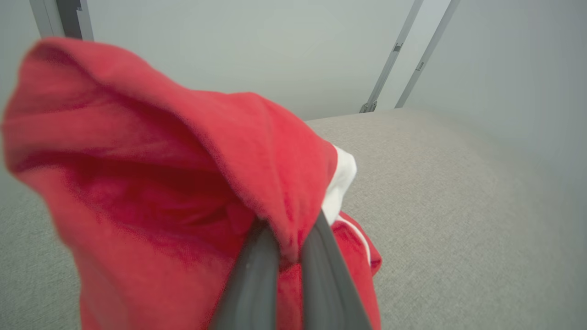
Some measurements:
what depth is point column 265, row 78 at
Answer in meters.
Looks like 0.685 m.
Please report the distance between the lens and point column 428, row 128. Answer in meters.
Looks like 0.563 m.
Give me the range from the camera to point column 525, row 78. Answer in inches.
The depth is 24.8 in.
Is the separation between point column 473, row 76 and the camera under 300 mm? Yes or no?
no
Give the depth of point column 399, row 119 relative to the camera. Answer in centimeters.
Point column 399, row 119 sits about 57.8 cm away.
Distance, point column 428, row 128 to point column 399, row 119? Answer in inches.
Best guess: 2.9 in.
